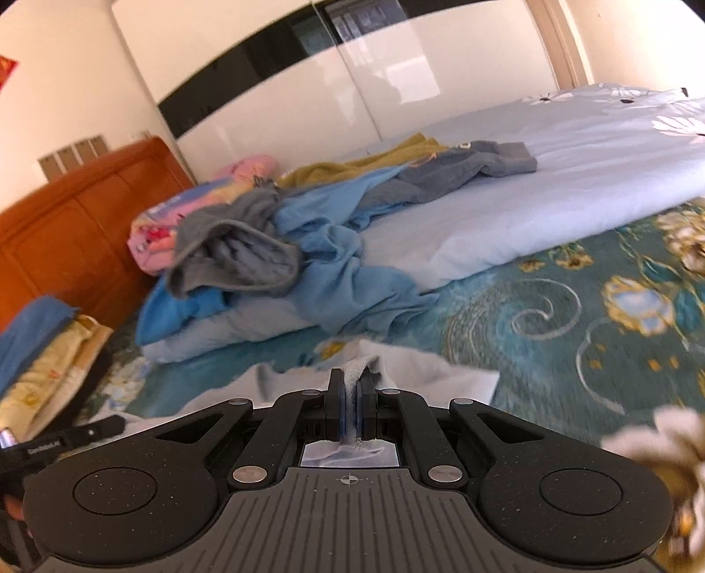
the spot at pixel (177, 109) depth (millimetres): 1485
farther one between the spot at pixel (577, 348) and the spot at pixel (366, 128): spot at pixel (366, 128)
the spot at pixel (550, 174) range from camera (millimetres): 375
